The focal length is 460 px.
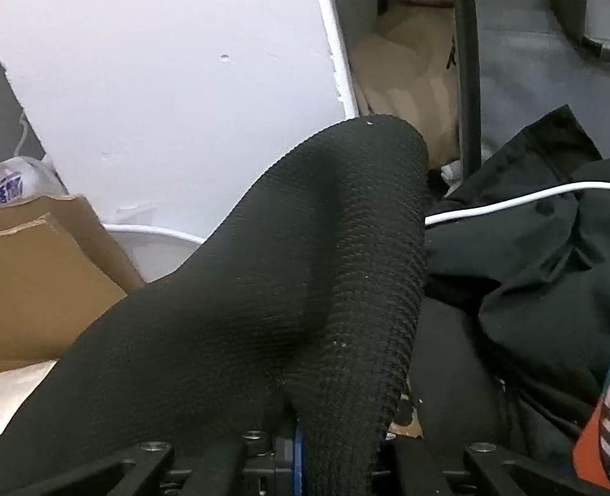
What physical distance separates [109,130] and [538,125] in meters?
0.40

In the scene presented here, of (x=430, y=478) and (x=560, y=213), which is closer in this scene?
(x=430, y=478)

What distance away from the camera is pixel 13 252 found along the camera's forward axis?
34.6 cm

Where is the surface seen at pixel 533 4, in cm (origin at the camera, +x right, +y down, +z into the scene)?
(22.4, -25.2, 37.4)

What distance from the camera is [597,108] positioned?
1.241 ft

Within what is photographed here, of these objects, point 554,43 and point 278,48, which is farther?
point 554,43

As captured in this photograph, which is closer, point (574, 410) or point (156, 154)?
point (574, 410)

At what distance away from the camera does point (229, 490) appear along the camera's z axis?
7.0cm

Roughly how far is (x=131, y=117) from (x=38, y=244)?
13.1cm

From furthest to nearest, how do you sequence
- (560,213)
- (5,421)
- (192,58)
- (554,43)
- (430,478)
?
(5,421)
(554,43)
(560,213)
(192,58)
(430,478)

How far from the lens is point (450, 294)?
0.33 meters

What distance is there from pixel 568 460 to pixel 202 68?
0.35m

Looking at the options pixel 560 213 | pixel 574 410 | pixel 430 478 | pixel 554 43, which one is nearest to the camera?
pixel 430 478

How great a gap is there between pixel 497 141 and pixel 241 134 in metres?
0.29

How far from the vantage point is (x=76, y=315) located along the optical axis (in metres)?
0.41

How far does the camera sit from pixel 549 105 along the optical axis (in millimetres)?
408

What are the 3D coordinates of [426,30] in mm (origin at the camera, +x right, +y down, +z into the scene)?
(150, -280, 527)

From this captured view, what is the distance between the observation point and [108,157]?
1.088ft

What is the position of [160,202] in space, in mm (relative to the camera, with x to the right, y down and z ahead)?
(-115, -38, 355)

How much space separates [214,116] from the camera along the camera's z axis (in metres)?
0.31

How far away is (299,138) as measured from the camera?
1.043 feet

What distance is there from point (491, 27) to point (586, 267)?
26.1 centimetres

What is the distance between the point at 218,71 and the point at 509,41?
301 millimetres
